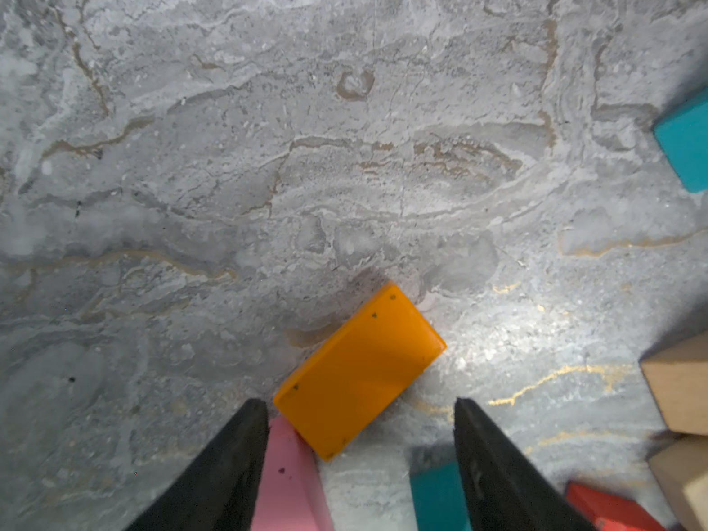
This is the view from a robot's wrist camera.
What's the range from the camera to the amber flat wooden block near 359,367 in m? Tell me briefly.
It's 0.11 m away.
